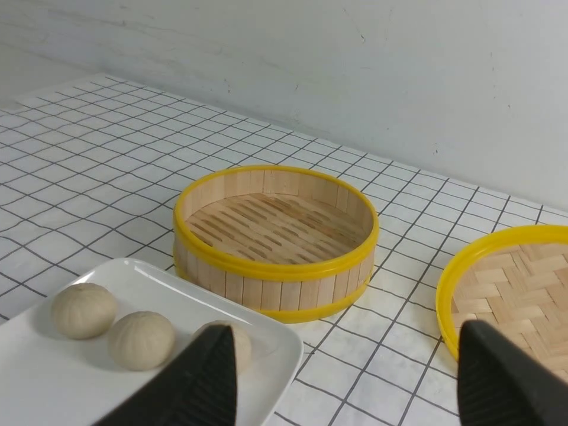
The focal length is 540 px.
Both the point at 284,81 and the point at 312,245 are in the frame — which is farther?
the point at 284,81

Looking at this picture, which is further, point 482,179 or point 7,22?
point 7,22

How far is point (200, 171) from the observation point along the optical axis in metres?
0.785

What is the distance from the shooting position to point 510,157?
0.764m

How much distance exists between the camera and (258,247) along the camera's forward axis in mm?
587

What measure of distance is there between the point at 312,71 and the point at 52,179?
0.427 meters

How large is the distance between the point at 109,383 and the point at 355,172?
492 millimetres

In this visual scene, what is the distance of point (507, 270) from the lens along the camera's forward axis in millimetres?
536

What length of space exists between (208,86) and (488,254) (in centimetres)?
65.9

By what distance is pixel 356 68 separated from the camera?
33.15 inches

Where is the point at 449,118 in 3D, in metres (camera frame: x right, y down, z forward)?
(0.247, -0.141, 0.790)

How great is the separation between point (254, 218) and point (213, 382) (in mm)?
542

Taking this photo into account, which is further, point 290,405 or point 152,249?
point 152,249

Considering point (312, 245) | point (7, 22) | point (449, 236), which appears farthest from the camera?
point (7, 22)

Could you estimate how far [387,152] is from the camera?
0.872 metres

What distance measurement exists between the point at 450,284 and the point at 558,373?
0.399ft

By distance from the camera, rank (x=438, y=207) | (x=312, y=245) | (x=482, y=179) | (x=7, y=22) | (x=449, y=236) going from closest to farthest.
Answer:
(x=312, y=245)
(x=449, y=236)
(x=438, y=207)
(x=482, y=179)
(x=7, y=22)

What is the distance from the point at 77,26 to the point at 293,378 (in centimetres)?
98.9

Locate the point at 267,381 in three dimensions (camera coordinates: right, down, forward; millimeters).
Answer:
(-13, 140, 445)

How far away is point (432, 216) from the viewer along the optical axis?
71.7 cm

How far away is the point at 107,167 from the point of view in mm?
783

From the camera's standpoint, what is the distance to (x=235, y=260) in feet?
1.645

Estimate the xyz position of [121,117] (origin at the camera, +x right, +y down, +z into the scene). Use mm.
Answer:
(-274, -162, 940)
